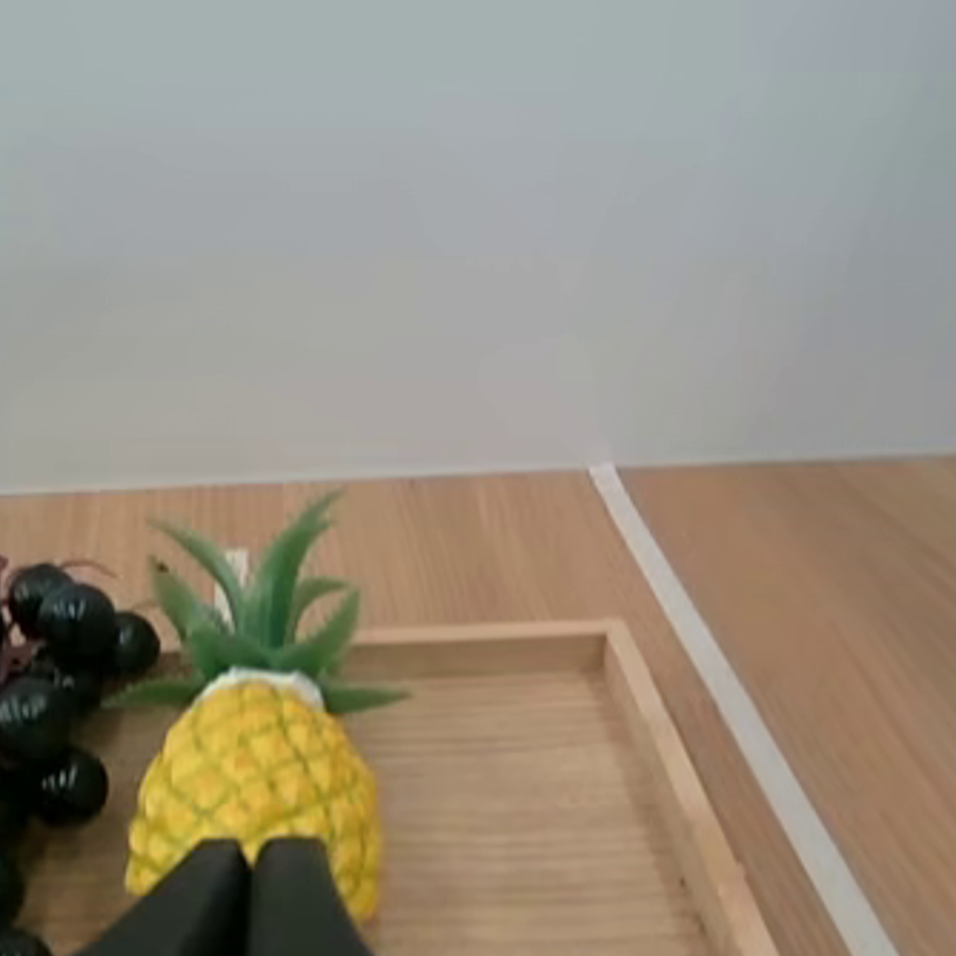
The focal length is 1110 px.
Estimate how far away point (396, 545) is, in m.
0.45
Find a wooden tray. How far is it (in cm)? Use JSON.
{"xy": [568, 925], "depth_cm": 27.6}
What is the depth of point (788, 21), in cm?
41.0
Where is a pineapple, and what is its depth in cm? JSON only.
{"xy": [256, 762], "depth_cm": 24.1}
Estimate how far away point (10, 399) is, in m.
0.47
